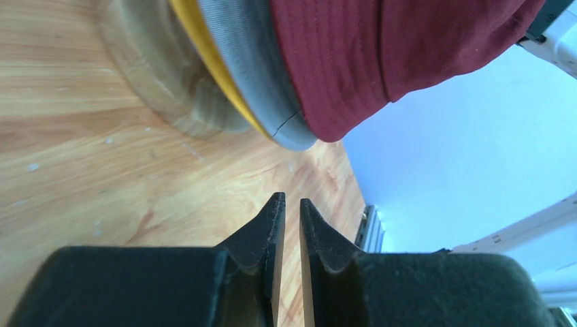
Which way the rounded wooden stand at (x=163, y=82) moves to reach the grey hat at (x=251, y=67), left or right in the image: right.
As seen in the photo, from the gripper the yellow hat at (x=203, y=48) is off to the left.
